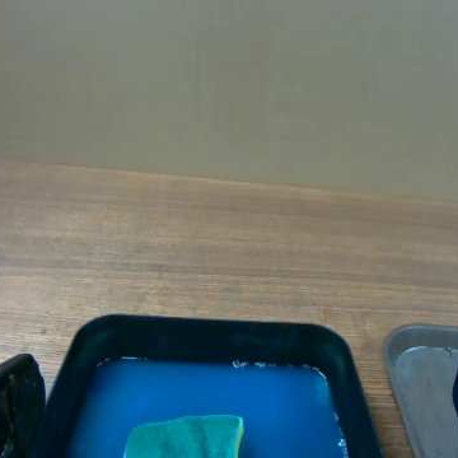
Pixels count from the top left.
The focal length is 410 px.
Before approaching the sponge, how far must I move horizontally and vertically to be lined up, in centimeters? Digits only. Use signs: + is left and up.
[3.4, -13.0]
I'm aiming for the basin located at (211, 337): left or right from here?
left
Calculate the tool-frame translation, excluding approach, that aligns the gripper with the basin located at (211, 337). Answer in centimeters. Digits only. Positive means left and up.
[2.7, -12.8]
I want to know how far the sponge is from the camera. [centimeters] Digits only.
22.6
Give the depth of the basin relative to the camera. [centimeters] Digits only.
29.7
